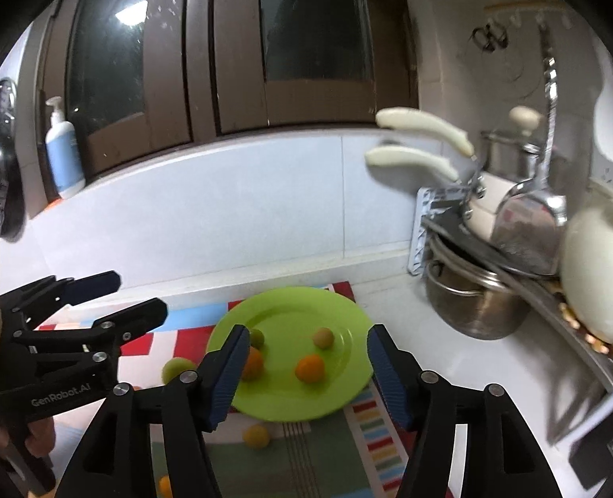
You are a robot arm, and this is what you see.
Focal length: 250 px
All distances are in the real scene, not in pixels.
As the crow flies, pixel (337, 272) to pixel (344, 342) is 13.2 centimeters.
Pixel (179, 362) lies at roughly 23.4 centimeters from the camera.
The camera is separated from pixel (514, 247) by 20.1 centimeters.
In this image, the depth of pixel (140, 84) is roughly 26.3 centimeters.
The distance from the camera to pixel (337, 272) comes out to 40.0 centimeters.
